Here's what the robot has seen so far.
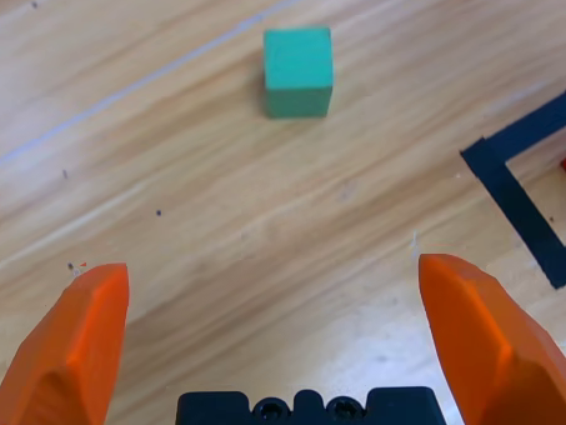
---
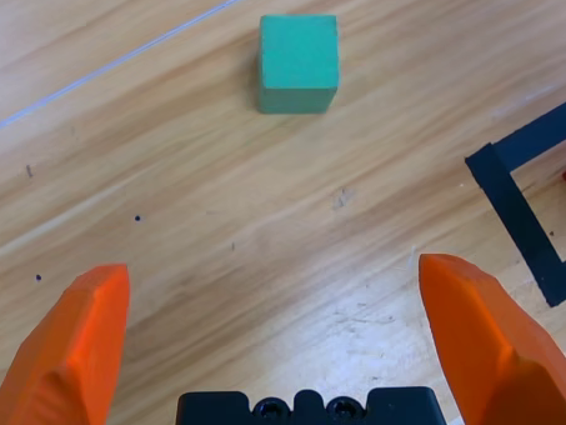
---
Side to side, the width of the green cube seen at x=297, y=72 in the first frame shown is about 0.041 meters.
